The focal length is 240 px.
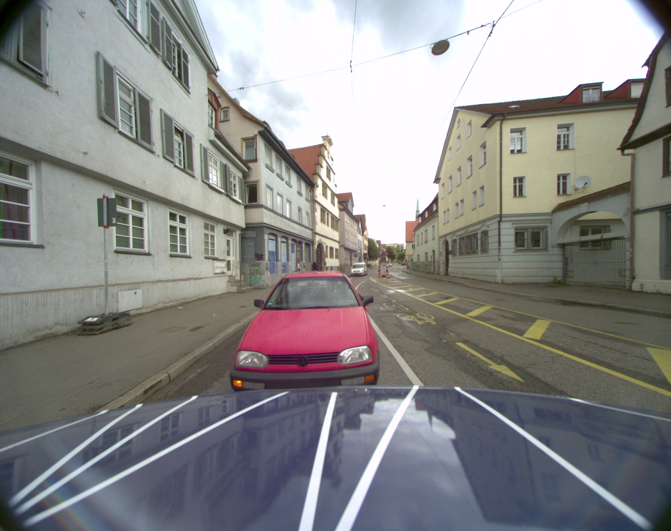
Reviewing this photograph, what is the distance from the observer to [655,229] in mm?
9792

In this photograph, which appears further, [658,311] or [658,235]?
[658,235]

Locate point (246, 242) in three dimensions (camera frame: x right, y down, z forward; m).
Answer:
(-5.56, -1.59, 14.43)

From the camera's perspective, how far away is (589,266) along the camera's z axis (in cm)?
1488

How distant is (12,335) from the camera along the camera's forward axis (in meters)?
4.12

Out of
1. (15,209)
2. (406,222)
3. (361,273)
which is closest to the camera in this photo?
(15,209)

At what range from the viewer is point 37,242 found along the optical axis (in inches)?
180

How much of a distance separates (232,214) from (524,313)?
13.1 meters

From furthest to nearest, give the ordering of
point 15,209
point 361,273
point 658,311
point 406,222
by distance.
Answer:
point 406,222 > point 361,273 > point 658,311 > point 15,209

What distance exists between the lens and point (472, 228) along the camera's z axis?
19.2m

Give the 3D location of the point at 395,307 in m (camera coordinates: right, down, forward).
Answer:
(2.21, 1.46, 8.89)

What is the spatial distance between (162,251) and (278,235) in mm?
8606

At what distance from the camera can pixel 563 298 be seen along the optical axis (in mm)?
10230

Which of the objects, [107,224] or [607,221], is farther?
[607,221]

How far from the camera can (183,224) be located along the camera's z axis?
8.96m

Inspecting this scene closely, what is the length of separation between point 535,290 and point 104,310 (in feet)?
58.7

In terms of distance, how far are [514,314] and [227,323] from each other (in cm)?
851

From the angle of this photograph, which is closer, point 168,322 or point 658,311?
point 168,322

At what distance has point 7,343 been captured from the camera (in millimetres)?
4038

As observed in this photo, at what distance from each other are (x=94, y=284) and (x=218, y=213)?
19.8 ft

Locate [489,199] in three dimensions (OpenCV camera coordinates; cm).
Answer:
(1061, -478, 1639)

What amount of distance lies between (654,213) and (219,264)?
18958 mm

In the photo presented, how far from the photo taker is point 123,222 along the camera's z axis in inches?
260
